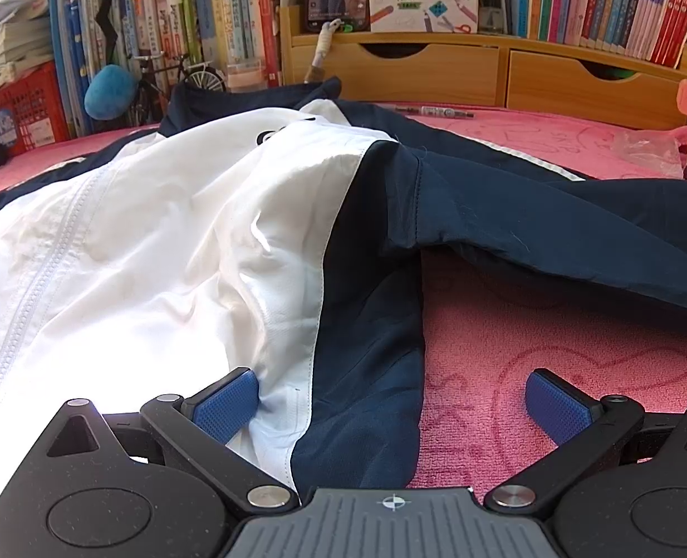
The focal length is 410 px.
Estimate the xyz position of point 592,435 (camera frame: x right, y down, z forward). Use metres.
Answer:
(0.047, 0.031, 0.066)

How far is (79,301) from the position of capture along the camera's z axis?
187 millimetres

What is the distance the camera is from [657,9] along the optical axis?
0.31 metres

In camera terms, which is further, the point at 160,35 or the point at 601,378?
the point at 160,35

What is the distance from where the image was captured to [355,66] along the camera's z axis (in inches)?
16.73

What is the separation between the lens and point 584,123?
38.3 centimetres

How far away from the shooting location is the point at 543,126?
15.06 inches

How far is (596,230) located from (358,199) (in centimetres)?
10.6

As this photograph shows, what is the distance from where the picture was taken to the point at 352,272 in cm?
17.6

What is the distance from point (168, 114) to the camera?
403mm

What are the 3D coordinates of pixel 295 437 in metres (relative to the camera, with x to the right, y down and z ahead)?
(-0.017, 0.053, 0.132)

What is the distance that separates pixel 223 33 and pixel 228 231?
0.44 m

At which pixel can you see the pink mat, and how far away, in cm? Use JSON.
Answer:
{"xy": [578, 352], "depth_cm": 15.9}

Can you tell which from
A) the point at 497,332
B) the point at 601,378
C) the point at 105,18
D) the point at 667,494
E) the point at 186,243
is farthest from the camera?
the point at 105,18

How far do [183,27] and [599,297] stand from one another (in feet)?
1.86

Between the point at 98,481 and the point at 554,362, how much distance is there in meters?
0.17

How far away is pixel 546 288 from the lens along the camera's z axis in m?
0.15

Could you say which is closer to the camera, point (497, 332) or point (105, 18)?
point (497, 332)
